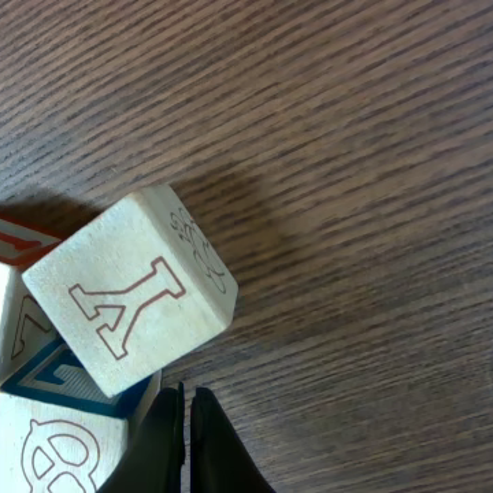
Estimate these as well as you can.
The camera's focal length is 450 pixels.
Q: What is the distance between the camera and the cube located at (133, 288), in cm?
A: 8.2 centimetres
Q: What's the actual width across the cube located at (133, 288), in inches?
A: 1.4 inches
